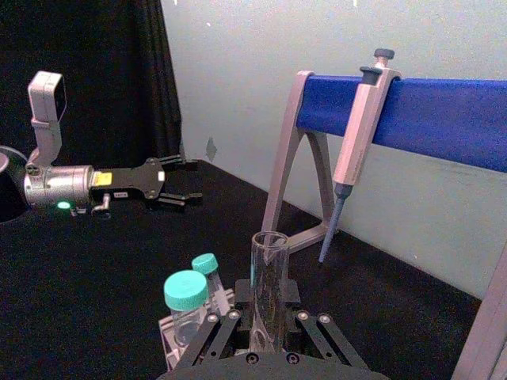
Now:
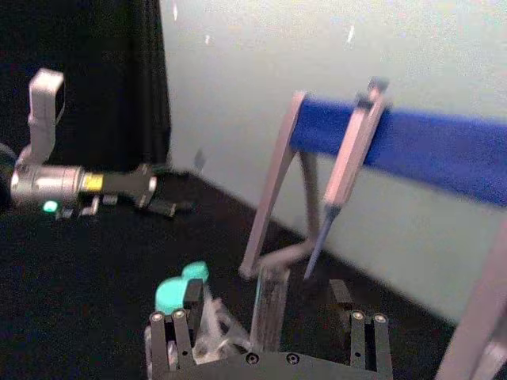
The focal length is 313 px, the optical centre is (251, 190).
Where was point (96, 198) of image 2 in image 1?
[106, 194]
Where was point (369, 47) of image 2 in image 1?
[375, 16]
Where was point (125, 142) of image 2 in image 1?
[135, 136]
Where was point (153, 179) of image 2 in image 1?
[161, 171]
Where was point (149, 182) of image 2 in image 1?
[157, 174]
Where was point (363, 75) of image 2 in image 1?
[370, 47]
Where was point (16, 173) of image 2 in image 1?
[27, 175]
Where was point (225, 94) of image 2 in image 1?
[230, 80]
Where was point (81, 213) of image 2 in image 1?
[93, 210]
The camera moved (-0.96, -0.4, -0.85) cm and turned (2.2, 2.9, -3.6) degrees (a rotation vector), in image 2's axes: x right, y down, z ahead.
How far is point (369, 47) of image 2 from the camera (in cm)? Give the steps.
In image 1: (375, 16)
Lens distortion: small
Corrected for the turn = (375, 16) rotated by (-2.2, -2.9, 3.6) degrees = (365, 42)
Shift in y = 42 - 47 = -5 px, too small to triangulate
Estimated depth: about 44.9 cm
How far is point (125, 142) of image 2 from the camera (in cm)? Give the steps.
In image 1: (135, 136)
Lens distortion: small
Corrected for the turn = (135, 136) rotated by (-2.2, -2.9, 3.6) degrees = (121, 140)
Shift in x = 121 - 125 = -4 px, too small to triangulate
Estimated depth: about 103.9 cm
